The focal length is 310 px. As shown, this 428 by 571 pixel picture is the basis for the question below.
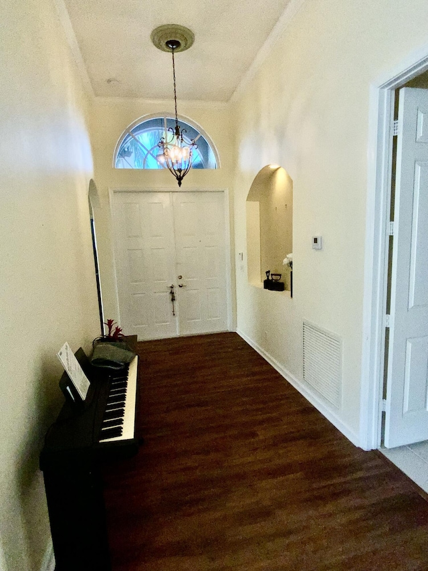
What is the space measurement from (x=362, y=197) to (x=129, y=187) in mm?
3410

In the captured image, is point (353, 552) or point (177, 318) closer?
point (353, 552)

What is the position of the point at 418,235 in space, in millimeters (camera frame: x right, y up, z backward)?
(1312, 322, -2004)

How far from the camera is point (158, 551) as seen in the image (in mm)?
1599

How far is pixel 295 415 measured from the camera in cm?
275

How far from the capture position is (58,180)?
2180 mm

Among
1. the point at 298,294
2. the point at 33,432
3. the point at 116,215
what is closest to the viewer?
the point at 33,432

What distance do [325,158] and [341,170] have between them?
0.24m

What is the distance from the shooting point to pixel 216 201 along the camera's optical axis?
4895mm

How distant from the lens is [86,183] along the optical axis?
3.40 meters

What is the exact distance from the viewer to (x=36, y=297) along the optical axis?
159 cm

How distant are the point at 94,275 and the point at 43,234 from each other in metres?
1.71

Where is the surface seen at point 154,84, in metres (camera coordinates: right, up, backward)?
(-0.76, 2.57, -4.00)

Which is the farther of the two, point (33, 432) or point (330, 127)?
point (330, 127)

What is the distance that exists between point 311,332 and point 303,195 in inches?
48.8

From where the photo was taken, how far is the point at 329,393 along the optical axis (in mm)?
2643

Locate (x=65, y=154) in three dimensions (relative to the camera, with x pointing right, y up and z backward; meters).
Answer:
(-1.16, 1.02, -2.44)

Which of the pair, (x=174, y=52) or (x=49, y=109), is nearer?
(x=49, y=109)

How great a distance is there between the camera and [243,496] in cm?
191

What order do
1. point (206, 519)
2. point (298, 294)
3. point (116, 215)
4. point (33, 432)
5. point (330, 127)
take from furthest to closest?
point (116, 215) > point (298, 294) > point (330, 127) > point (206, 519) > point (33, 432)

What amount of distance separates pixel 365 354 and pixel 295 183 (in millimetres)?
1649

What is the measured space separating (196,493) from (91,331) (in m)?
1.76

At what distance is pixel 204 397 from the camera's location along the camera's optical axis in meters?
3.13
